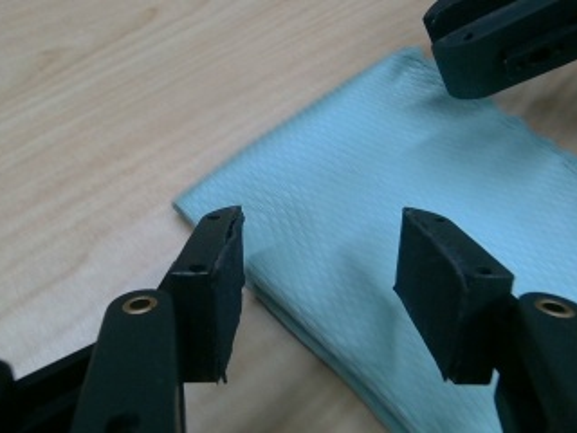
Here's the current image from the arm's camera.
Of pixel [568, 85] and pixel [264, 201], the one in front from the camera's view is pixel [264, 201].
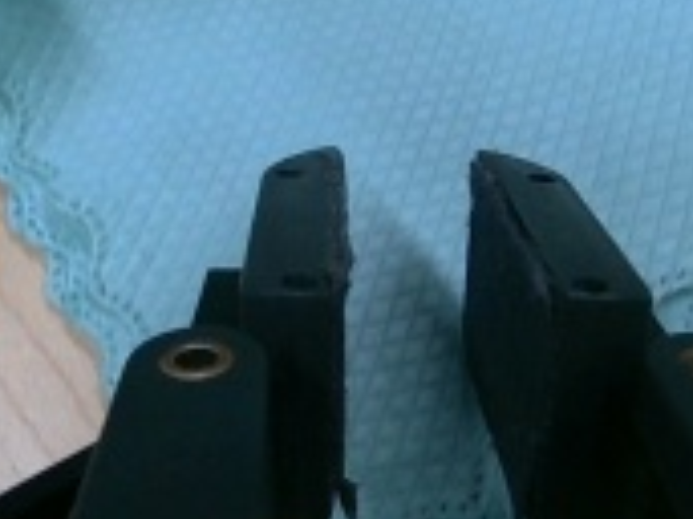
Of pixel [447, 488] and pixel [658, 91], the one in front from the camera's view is pixel [447, 488].
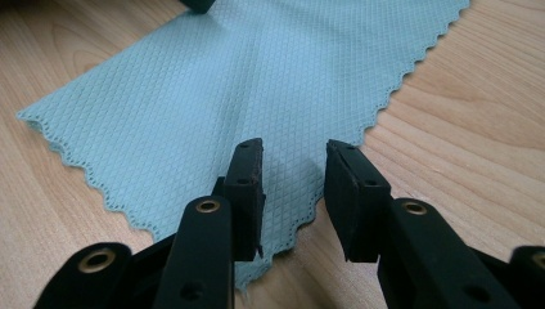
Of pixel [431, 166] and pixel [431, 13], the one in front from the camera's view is pixel [431, 166].
